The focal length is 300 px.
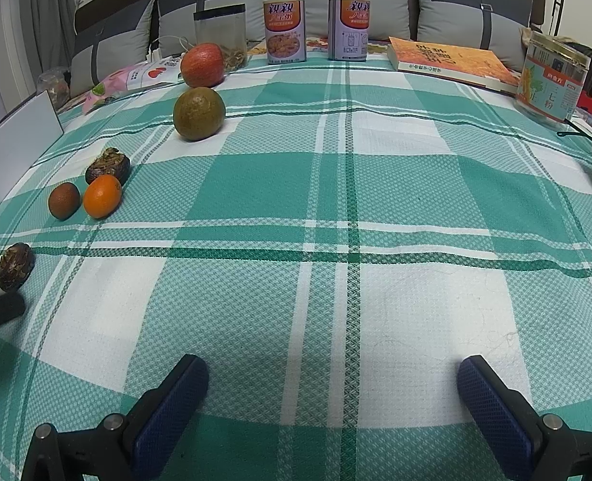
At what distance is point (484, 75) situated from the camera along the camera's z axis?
0.33 meters

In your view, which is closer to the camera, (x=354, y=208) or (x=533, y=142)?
(x=354, y=208)

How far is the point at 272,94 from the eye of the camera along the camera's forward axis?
0.31m

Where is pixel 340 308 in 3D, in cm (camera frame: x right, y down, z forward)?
(1.9, 2.9, 12.2)

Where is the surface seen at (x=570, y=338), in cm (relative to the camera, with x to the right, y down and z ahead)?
(13.4, 4.5, 9.2)

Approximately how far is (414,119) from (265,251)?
0.20m

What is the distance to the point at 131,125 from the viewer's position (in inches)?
12.28

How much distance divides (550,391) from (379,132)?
21.4 centimetres

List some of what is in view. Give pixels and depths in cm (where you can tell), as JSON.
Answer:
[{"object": "clear bag", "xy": [222, 35]}, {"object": "book", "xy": [452, 61], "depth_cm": 35.3}, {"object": "jar", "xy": [550, 80], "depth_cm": 22.2}]

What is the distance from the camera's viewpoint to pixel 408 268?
0.13m

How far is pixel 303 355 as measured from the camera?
0.11 meters

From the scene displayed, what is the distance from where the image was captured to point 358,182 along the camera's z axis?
0.588 ft

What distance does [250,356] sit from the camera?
4.36 inches

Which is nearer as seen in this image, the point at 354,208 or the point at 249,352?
the point at 249,352

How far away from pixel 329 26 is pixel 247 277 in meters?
0.44

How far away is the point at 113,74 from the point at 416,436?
0.69m

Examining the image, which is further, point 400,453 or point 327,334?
point 327,334

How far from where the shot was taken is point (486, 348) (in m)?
0.10
